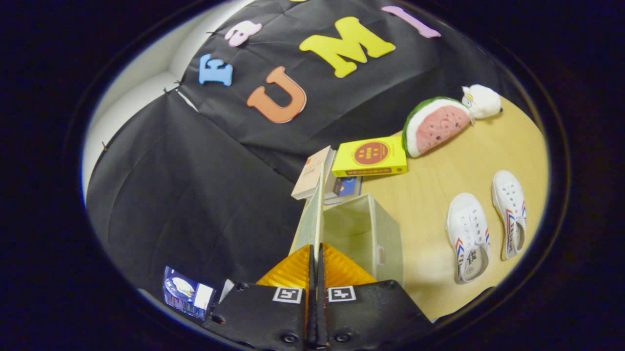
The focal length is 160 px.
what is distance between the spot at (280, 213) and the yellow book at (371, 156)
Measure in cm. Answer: 70.8
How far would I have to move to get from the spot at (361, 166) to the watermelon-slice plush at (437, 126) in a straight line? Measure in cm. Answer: 31.3
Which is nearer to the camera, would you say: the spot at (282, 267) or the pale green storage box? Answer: spot at (282, 267)
